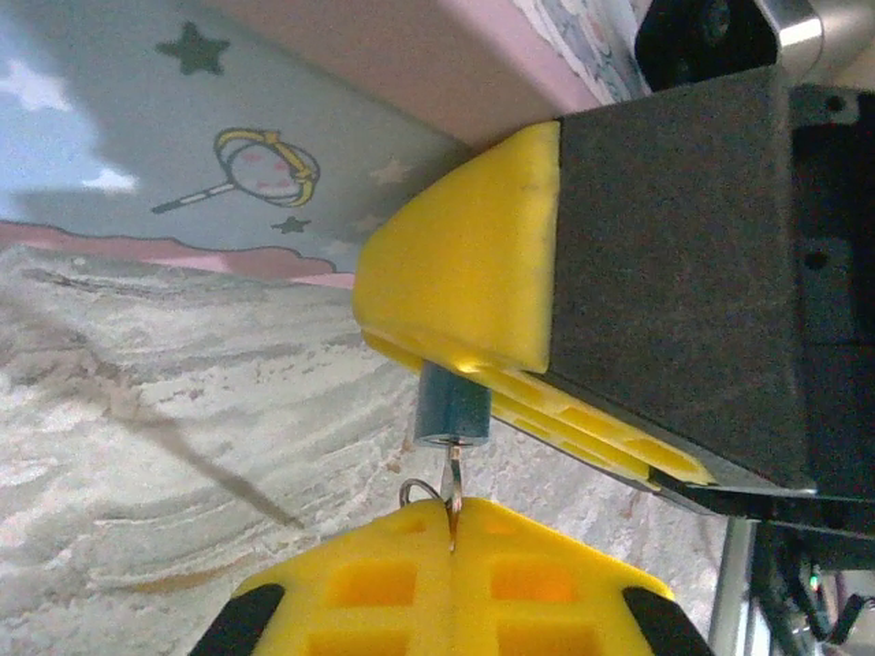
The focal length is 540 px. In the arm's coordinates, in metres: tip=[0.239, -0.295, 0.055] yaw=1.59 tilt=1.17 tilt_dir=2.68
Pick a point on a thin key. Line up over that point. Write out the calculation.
Thin key: pixel (451, 496)
Going straight down, the gripper lands at: (451, 530)
Gap right in the image ≈ -0.007 m
Gap up in the image ≈ 0.003 m
Image right, in the arm's axes = (cos(yaw), sin(yaw)) = (cos(1.59), sin(1.59)) = (-0.019, 1.000)
Image up, in the arm's axes = (-sin(yaw), cos(yaw)) = (-1.000, -0.019)
Move = gap right × image right + gap up × image up = -0.007 × (-0.019, 1.000) + 0.003 × (-1.000, -0.019) = (-0.003, -0.007) m
Target = tip + move = (0.239, -0.295) + (-0.003, -0.007) = (0.236, -0.302) m
Length of the move = √((-0.003)² + (-0.007)²) = 0.008 m
Already lined up (within 0.02 m)? 0.008 < 0.02, so yes
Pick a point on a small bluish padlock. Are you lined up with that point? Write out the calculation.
Small bluish padlock: pixel (451, 405)
Going straight down, the gripper lands at: (451, 530)
Gap right in the image ≈ -0.010 m
Gap up in the image ≈ 0.018 m
Image right, in the arm's axes = (cos(yaw), sin(yaw)) = (cos(1.59), sin(1.59)) = (-0.019, 1.000)
Image up, in the arm's axes = (-sin(yaw), cos(yaw)) = (-1.000, -0.019)
Move = gap right × image right + gap up × image up = -0.010 × (-0.019, 1.000) + 0.018 × (-1.000, -0.019) = (-0.018, -0.010) m
Target = tip + move = (0.239, -0.295) + (-0.018, -0.010) = (0.221, -0.305) m
Length of the move = √((-0.018)² + (-0.010)²) = 0.021 m
Lined up (within 0.02 m)? 0.021 ≥ 0.02, so no
